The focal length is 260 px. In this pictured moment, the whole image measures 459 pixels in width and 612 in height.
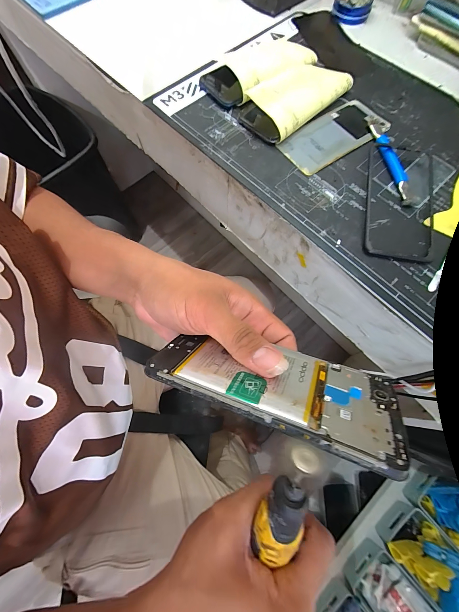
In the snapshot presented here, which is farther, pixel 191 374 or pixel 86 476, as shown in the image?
pixel 86 476

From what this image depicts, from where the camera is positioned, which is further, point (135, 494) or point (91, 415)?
point (135, 494)

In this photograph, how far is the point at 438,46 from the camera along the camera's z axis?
39.6 cm

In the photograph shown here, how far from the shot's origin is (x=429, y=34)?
0.394m

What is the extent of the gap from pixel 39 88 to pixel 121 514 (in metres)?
1.106

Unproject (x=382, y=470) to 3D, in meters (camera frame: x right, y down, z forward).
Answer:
(0.070, 0.075, 0.118)

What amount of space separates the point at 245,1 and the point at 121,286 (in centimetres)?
58.5

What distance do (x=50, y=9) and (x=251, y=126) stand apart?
1.380 feet

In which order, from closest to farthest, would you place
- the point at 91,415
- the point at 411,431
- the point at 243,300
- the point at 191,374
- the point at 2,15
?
the point at 191,374 → the point at 243,300 → the point at 91,415 → the point at 411,431 → the point at 2,15

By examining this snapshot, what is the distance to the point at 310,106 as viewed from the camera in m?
0.340

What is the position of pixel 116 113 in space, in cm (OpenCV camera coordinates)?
(-20.1, -34.5, 46.0)

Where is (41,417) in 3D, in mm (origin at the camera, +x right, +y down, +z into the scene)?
(-154, 91, 210)

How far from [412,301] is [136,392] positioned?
1.294 ft

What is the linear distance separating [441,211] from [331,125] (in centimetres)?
18.2

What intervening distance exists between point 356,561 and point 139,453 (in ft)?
1.721

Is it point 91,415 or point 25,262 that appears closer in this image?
point 25,262

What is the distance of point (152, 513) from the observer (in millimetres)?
356

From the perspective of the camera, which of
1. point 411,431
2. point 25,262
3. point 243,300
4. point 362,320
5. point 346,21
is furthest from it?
point 411,431

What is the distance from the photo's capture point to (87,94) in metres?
0.512

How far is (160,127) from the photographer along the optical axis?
384 millimetres

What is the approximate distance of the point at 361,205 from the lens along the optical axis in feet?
1.022

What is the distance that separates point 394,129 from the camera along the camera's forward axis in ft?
1.151

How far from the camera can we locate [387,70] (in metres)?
0.397
